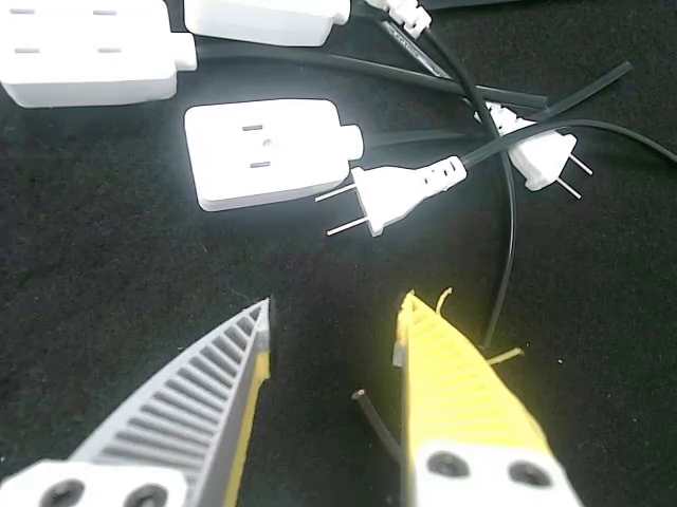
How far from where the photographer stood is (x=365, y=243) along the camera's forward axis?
17.4 cm

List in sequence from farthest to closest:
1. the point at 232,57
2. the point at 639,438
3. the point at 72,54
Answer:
the point at 639,438, the point at 232,57, the point at 72,54

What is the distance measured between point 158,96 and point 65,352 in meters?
0.09

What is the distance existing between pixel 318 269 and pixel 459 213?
5.9 centimetres

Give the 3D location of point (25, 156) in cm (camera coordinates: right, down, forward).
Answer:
(-9.6, -2.8, 15.5)

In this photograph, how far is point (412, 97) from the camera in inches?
7.26

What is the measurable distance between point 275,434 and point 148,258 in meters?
0.07

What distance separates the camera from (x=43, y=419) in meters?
0.15

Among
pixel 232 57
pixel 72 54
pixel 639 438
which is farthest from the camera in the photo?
pixel 639 438

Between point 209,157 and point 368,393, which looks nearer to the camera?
point 209,157

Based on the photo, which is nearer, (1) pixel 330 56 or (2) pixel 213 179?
(2) pixel 213 179

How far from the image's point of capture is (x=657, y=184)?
20.5 cm

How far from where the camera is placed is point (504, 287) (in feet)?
0.59

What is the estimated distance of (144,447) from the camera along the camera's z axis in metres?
0.08

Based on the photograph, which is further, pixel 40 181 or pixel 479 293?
pixel 479 293

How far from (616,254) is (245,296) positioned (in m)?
0.15

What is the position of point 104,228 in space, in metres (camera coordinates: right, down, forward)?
(-0.072, -0.006, 0.157)

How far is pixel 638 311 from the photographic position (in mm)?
196

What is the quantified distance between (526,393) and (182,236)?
0.452ft

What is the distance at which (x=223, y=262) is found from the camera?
164 millimetres

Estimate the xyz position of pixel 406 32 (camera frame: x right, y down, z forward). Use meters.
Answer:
(0.030, -0.080, 0.180)

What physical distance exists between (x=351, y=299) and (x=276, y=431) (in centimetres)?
5.1

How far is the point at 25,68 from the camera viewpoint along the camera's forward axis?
0.14m
